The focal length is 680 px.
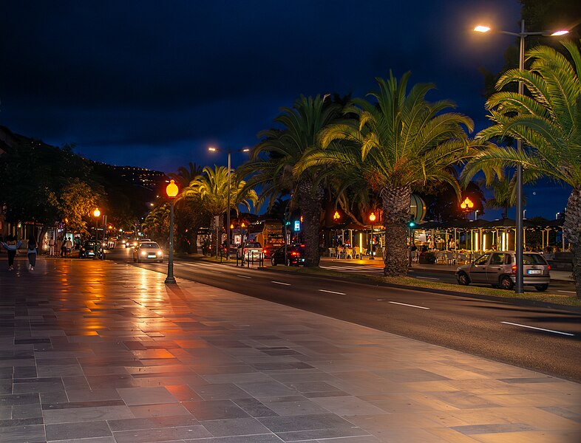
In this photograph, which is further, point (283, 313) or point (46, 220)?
point (46, 220)

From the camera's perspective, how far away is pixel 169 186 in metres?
24.3

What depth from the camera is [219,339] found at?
38.7 feet

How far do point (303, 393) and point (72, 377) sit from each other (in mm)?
2862

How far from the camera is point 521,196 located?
23.3 metres

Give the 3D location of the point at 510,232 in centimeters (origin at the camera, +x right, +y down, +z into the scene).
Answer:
(1676, 87, 5212)

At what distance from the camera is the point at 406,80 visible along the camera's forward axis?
30297mm

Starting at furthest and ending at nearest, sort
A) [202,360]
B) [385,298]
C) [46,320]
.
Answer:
[385,298]
[46,320]
[202,360]

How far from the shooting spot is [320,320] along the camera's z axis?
15.2 meters

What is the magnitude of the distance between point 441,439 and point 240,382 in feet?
9.62

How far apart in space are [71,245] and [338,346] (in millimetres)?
57170

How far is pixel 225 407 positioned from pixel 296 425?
0.94m

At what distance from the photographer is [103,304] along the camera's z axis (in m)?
17.7

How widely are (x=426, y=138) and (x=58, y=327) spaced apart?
20.6m

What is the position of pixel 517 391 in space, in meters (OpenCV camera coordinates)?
(2.68, 2.02, 8.10)

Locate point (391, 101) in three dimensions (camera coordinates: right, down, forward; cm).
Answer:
(447, -532, 3027)

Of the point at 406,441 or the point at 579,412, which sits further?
the point at 579,412

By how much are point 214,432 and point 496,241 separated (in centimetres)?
5231

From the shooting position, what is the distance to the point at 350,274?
35.2 m

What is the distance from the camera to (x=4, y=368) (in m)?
8.81

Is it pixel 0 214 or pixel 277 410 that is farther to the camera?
pixel 0 214

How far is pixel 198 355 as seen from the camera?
1006 centimetres

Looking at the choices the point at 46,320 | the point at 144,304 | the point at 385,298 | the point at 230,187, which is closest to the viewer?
the point at 46,320
